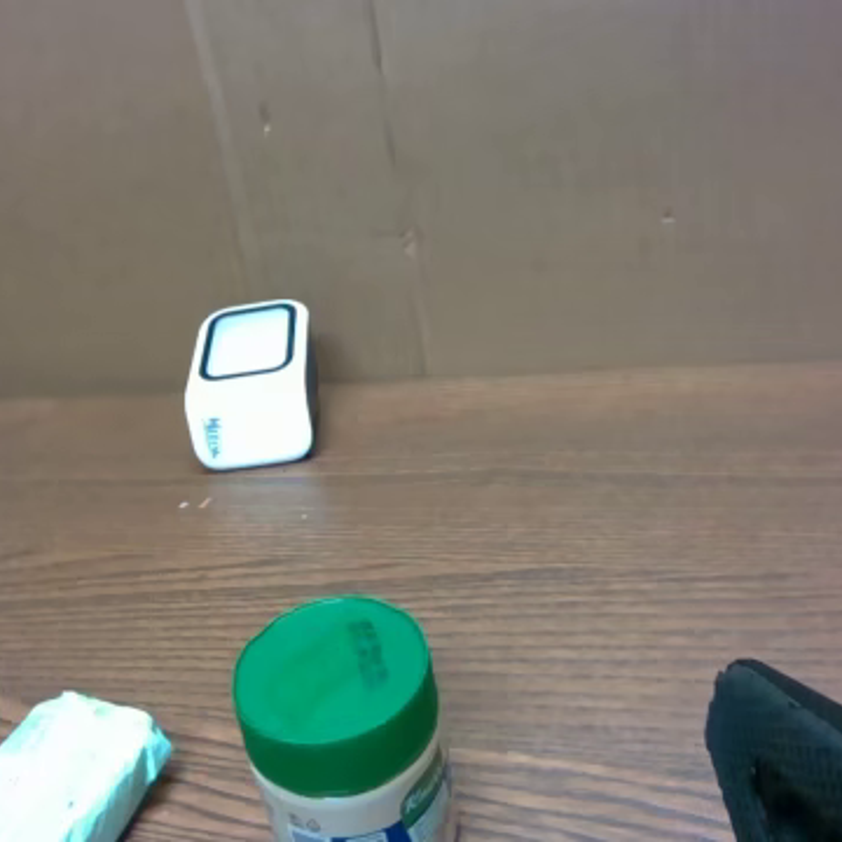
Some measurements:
Operator: Question for the scene: gripper goes 20 centimeters ahead in its facing direction — is the green-lidded jar still beyond it?
Robot: Nope
